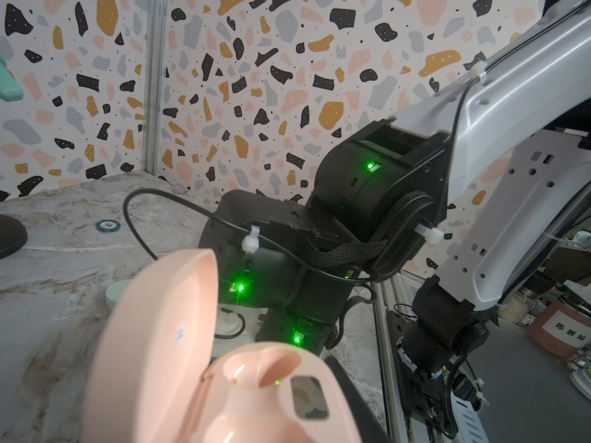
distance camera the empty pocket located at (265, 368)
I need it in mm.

76 mm

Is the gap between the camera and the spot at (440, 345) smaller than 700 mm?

yes

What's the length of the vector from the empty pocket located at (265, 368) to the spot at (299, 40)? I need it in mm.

691 mm

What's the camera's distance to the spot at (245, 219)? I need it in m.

0.134 m

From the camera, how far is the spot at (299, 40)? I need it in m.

0.607 m

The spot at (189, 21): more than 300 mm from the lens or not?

yes

